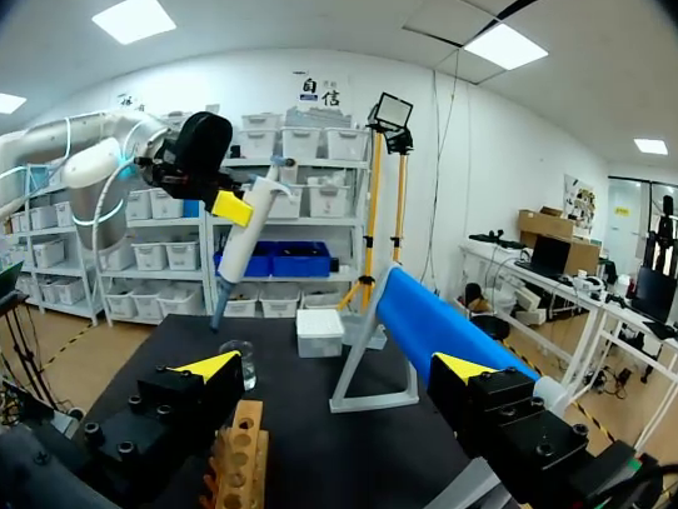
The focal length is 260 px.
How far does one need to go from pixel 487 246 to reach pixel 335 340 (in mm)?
1945

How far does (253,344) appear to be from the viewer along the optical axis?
1.987 ft

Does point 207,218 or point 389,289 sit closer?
point 389,289

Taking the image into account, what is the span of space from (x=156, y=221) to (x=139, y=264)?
1.421 ft

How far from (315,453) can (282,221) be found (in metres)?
1.614

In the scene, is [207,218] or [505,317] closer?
[207,218]

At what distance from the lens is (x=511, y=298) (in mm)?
2309

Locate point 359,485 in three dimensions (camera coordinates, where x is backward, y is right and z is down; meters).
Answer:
(-0.254, 0.028, 0.312)

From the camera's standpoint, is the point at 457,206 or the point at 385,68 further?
the point at 457,206

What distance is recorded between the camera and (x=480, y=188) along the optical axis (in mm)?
2579

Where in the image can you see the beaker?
(248,378)

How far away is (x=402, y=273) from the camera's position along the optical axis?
1.107 feet

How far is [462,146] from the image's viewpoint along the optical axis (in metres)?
2.448

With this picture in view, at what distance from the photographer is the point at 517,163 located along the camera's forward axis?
8.496ft

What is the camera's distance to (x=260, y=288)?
2.160 meters

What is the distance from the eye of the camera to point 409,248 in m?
2.561

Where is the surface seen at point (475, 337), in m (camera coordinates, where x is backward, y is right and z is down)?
(-0.172, 0.103, 0.061)

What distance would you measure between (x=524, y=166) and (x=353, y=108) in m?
2.270
